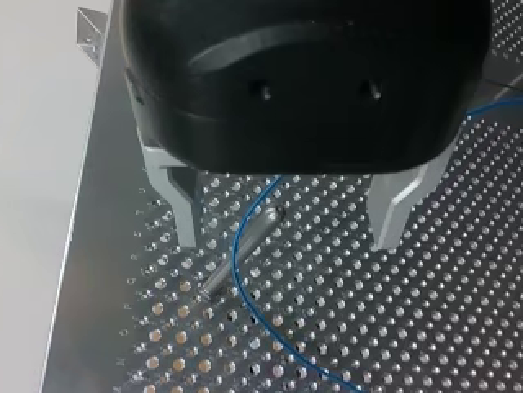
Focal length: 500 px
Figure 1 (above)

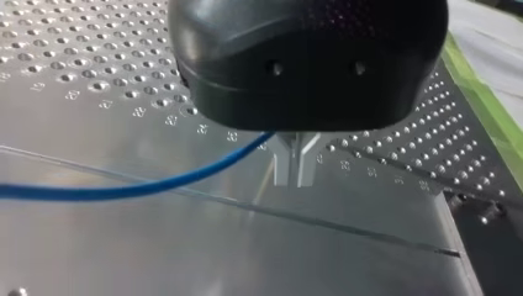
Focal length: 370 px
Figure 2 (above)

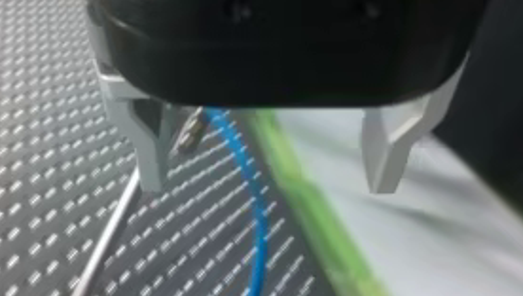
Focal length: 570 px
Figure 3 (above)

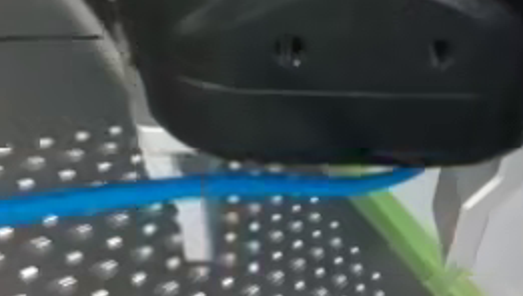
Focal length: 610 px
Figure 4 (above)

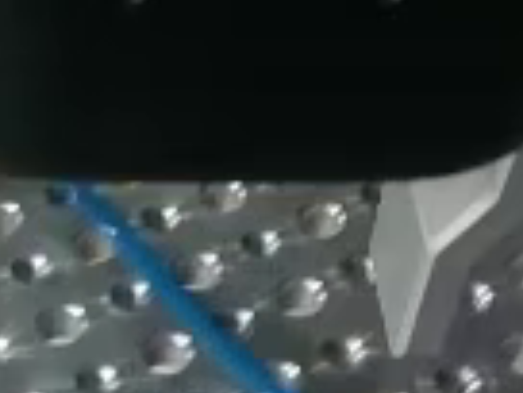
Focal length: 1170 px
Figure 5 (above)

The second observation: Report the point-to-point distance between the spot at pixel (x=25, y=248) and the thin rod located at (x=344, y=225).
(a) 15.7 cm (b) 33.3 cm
a
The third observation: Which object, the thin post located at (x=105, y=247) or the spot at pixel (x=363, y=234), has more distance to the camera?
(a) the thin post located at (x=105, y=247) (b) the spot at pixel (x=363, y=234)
b
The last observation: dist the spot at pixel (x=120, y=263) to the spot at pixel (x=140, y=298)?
0.8 cm
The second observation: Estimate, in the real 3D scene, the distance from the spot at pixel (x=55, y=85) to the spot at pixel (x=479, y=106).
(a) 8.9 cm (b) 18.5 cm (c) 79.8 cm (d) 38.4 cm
d
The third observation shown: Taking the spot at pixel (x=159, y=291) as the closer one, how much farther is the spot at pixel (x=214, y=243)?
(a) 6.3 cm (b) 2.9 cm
a
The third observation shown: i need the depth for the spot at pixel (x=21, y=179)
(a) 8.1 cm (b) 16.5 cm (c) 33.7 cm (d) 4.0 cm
c
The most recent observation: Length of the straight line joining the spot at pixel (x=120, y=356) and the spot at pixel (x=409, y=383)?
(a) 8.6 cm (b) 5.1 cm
b
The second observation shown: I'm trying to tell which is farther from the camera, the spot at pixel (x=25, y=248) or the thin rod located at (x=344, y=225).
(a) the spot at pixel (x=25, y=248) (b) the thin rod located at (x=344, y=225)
b
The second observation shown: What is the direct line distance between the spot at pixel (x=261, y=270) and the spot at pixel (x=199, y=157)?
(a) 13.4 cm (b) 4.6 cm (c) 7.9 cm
c
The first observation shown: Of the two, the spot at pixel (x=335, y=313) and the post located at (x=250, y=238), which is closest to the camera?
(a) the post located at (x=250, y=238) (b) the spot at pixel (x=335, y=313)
a
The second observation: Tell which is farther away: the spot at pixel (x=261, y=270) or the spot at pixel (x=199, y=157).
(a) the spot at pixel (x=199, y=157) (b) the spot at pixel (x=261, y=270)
a
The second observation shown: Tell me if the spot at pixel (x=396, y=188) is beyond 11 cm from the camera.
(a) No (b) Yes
b
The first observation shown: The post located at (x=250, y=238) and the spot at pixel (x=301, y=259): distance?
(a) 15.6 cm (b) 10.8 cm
a
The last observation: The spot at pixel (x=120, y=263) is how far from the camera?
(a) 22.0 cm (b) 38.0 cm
a
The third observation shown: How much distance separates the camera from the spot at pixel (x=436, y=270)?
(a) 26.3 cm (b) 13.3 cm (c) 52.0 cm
c
